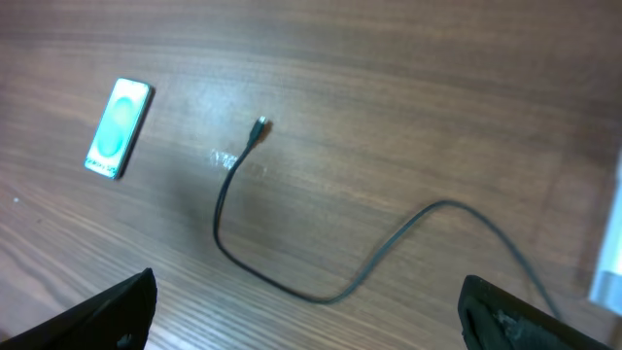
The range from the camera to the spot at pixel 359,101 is 36.9 centimeters.
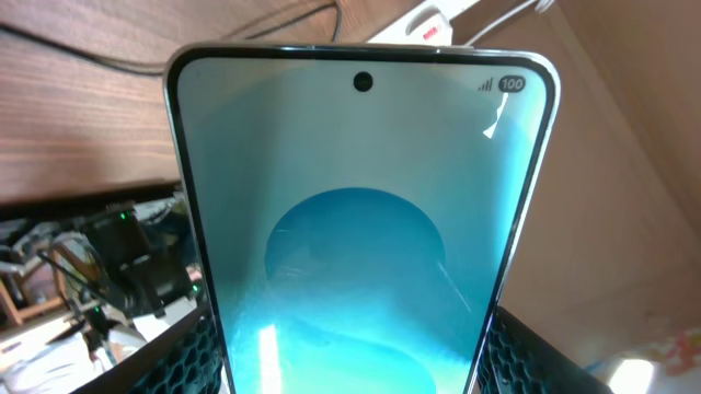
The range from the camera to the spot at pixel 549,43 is 75.9 centimeters.
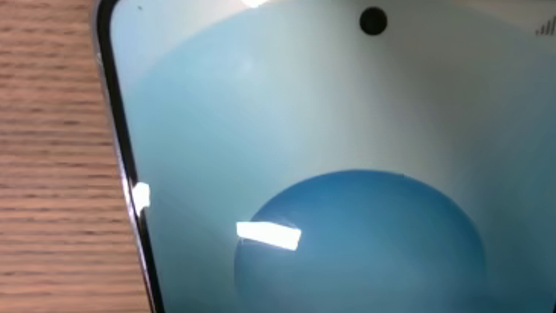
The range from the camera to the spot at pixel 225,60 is 6.7 centimeters.
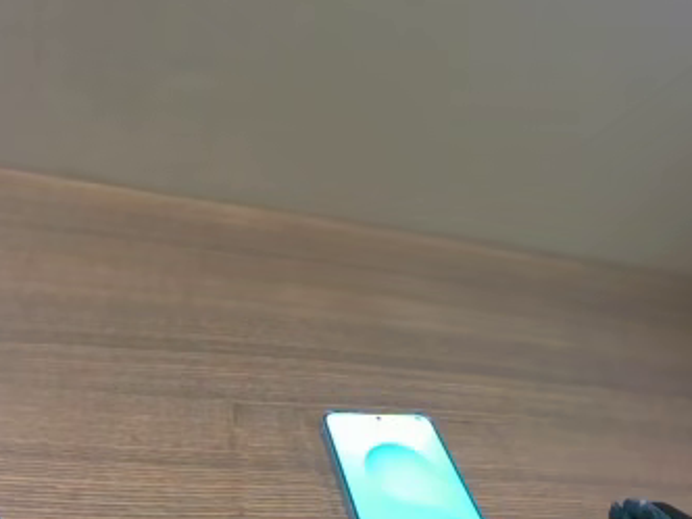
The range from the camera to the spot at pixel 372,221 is 67.6 centimeters.
